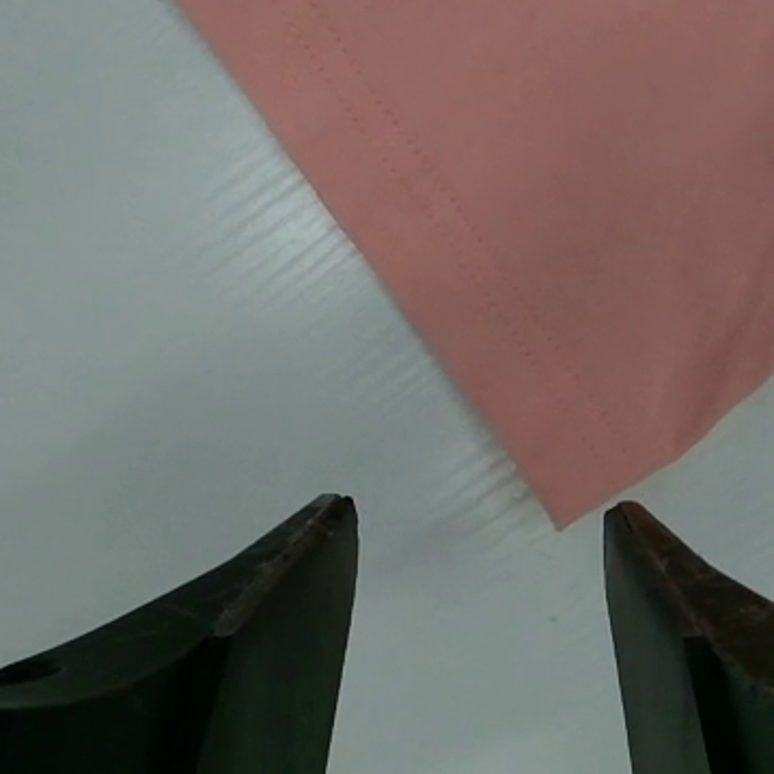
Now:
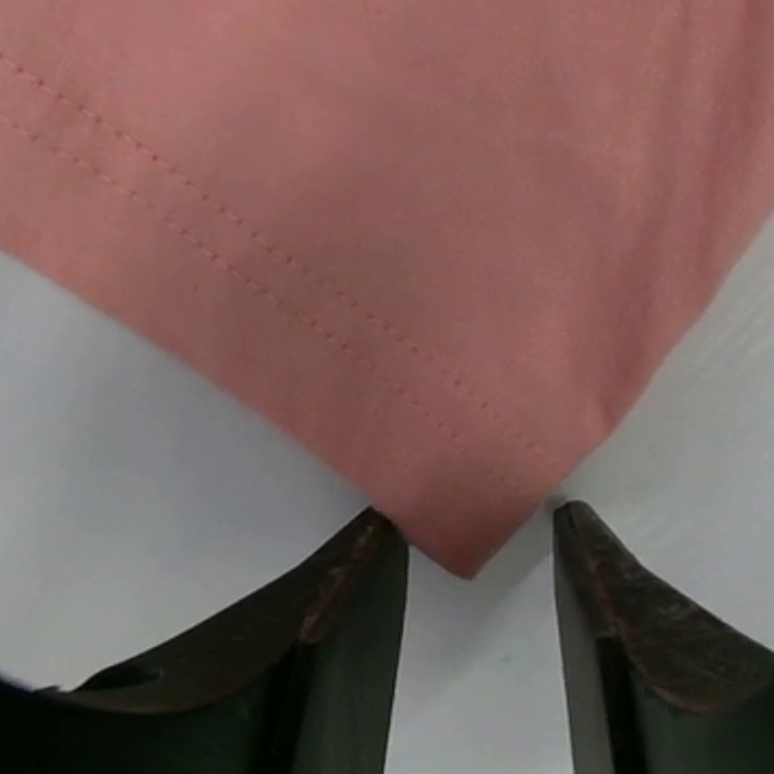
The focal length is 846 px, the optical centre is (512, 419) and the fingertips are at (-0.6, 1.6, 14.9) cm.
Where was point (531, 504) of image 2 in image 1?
[611, 492]
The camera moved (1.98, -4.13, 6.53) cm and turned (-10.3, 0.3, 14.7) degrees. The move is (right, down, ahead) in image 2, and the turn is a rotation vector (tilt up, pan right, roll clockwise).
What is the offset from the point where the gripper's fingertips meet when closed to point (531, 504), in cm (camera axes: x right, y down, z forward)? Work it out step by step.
Match in image 1: (611, 492)
Lens distortion: small
With the camera's turn undone = (611, 492) rotated by (10.3, -0.3, -14.7) degrees = (603, 314)
Parallax in y = 314 - 504 = -190 px
Pixels from centre = 314 - 419 = -105 px
Depth = (focal length × move down - pixels from centre × move ahead) / parallax = (846 × (-4.13) - (-105) × 6.53) / (-190) = (-3493.98 - (-685.65)) / (-190) = -2808.33 / (-190) = 14.8 cm
Right of the camera = (x - centre x) × depth / focal length = (531 - 512) × 14.8 / 846 = 0.3 cm
Down from the camera = (y - centre y) × depth / focal length = (504 - 419) × 14.8 / 846 = 1.5 cm
From the fingertips = (right, down, depth) - fingertips = (0.3, 1.5, 14.8) - (-0.6, 1.6, 14.9) = (0.9, -0.1, -0.1) cm
Is that point where the fingertips would close? yes
